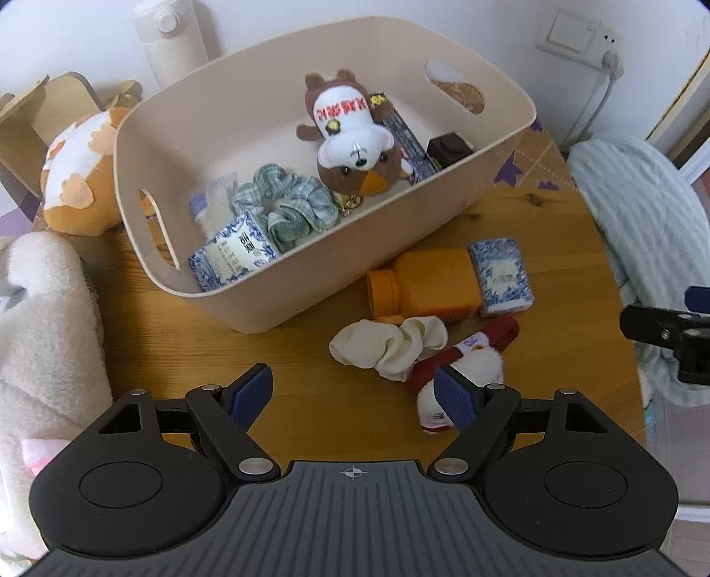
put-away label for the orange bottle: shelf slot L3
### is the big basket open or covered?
it's open at the top, with no lid on it.

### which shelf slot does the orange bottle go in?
it goes in shelf slot L3.

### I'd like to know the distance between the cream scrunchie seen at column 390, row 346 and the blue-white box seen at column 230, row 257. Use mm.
About 136 mm

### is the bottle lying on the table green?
no, the bottle lying on the table is orange-brown.

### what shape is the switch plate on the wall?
it's rectangular.

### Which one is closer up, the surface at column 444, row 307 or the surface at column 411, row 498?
The surface at column 411, row 498

